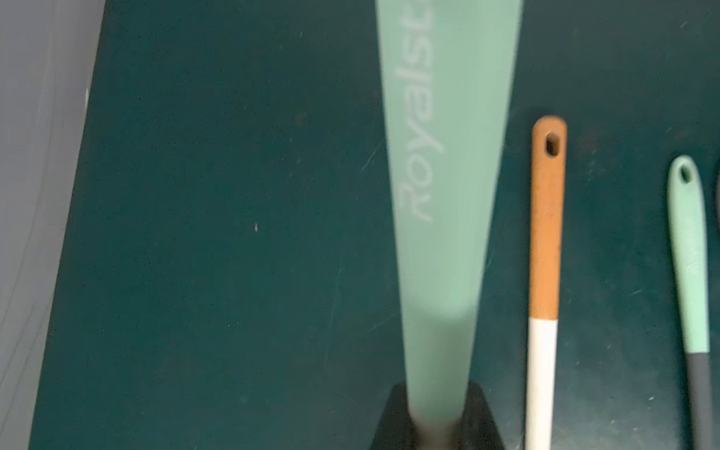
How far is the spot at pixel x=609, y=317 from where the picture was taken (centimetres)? 23.5 centimetres
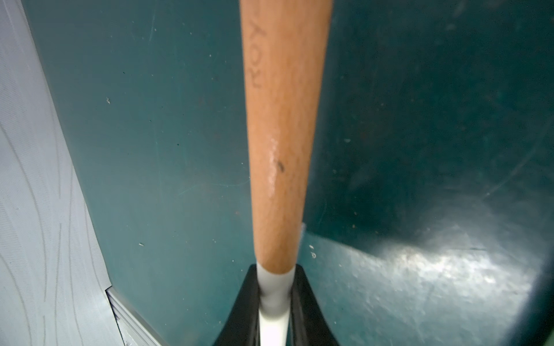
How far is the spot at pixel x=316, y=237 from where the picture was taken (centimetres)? 10.5 centimetres
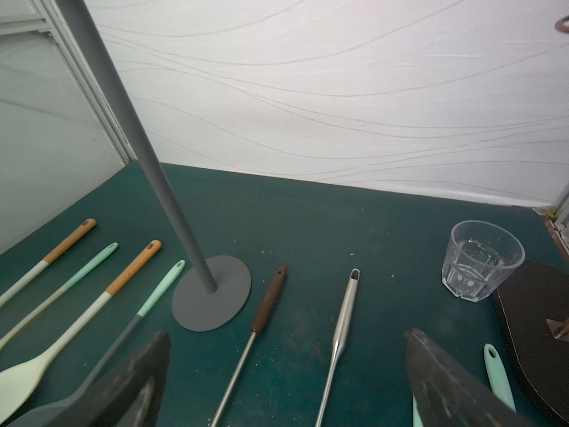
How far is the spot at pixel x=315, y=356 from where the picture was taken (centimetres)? 34.5 centimetres
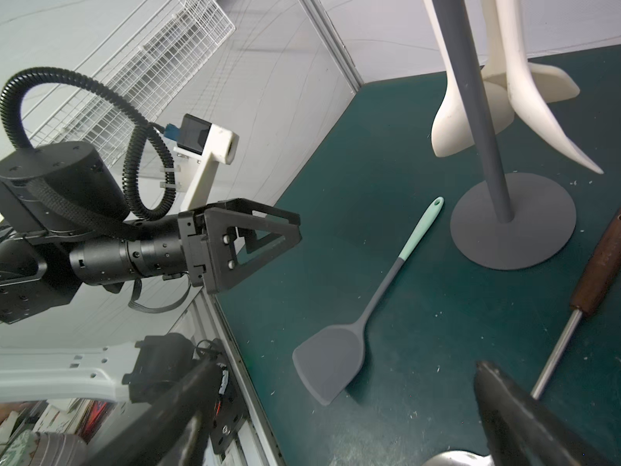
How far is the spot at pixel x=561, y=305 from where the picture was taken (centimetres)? 23.9 centimetres
